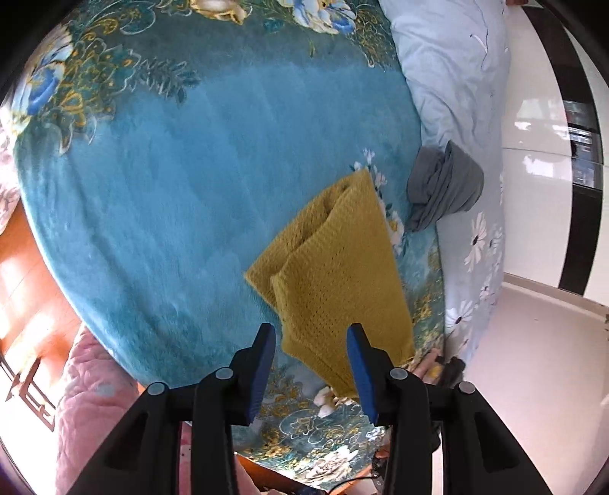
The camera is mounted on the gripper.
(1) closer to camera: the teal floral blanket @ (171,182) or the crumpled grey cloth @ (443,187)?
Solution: Looks like the teal floral blanket.
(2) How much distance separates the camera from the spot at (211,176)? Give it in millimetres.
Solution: 254 millimetres, roughly.
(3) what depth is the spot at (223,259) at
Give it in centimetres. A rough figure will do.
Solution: About 28 centimetres.
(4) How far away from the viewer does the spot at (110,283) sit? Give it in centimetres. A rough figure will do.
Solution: About 21 centimetres.
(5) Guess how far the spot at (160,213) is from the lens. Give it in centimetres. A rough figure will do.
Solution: I'd say 23 centimetres.
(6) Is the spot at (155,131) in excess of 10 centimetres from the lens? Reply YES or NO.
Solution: YES
